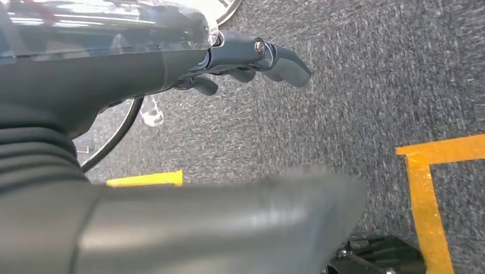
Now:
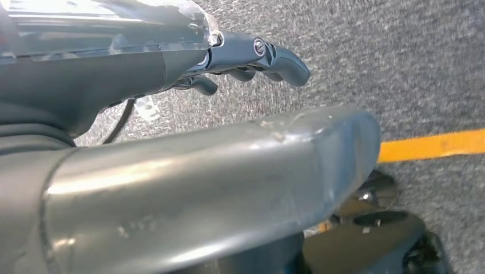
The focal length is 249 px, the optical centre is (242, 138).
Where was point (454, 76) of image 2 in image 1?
out of view
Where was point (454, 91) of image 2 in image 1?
out of view
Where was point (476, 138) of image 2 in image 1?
out of view
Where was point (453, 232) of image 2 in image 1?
out of view
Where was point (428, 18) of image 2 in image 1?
out of view
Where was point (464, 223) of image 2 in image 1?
out of view
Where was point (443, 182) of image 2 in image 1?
out of view
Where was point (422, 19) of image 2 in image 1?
out of view
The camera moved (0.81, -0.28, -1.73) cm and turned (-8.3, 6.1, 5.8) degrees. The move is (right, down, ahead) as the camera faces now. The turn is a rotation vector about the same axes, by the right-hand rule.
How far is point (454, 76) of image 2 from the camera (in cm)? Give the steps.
Same point in image 1: out of view, so can't triangulate
Depth ≈ 21.6 cm
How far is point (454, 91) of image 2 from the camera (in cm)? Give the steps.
Same point in image 1: out of view, so can't triangulate
Depth ≈ 21.7 cm
